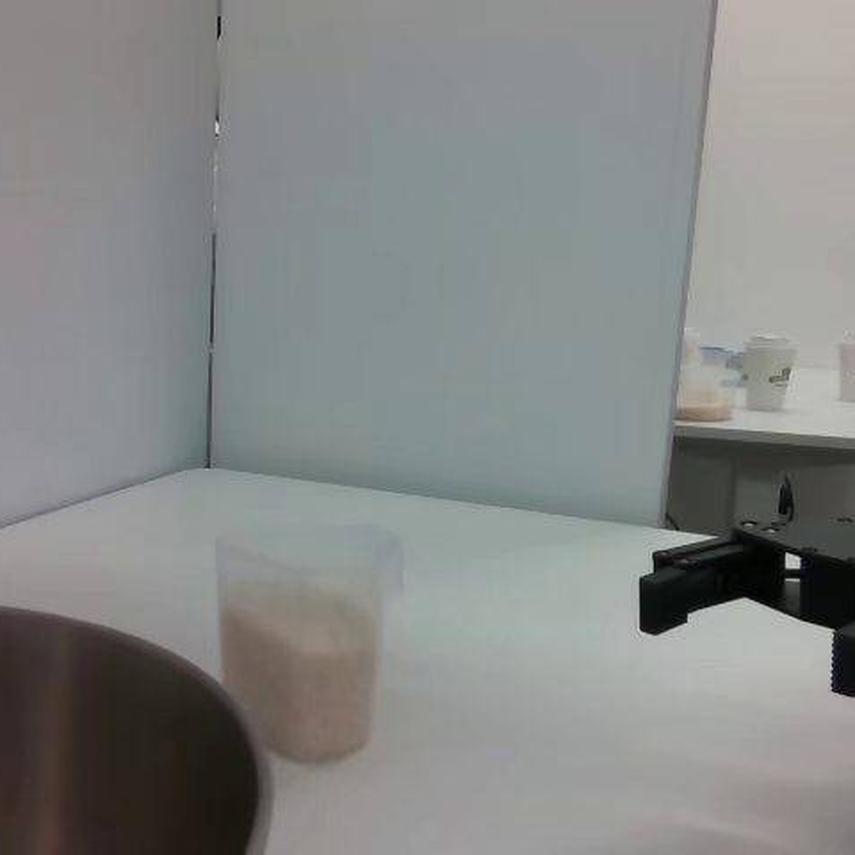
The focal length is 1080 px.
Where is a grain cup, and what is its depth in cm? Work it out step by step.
Location: (303, 588)
Endpoints: (221, 643), (380, 643)
Size in the image = 380 - 221 = 159 px
True size ~ 6.2 cm
Depth = focal length * true size / size in the image = 1080 * 6.2 / 159 = 42.1 cm
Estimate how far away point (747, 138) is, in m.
2.118
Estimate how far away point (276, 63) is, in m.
0.898
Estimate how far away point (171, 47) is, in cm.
85.0
